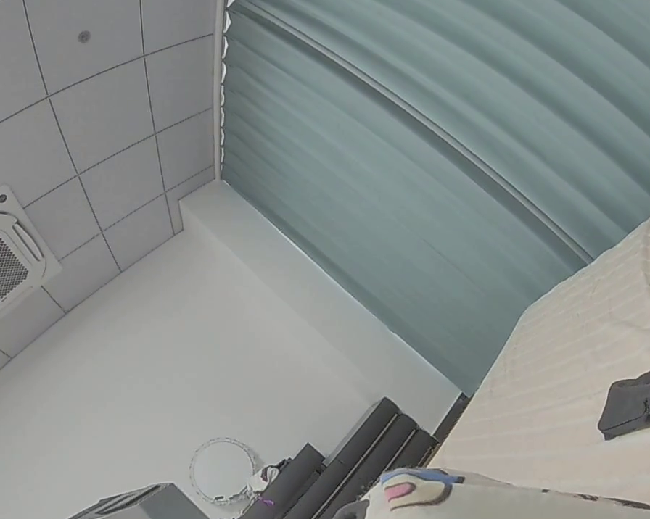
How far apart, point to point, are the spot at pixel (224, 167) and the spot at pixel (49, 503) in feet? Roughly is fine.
10
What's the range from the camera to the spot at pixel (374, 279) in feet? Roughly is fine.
9
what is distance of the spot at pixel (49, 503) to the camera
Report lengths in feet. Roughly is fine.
7
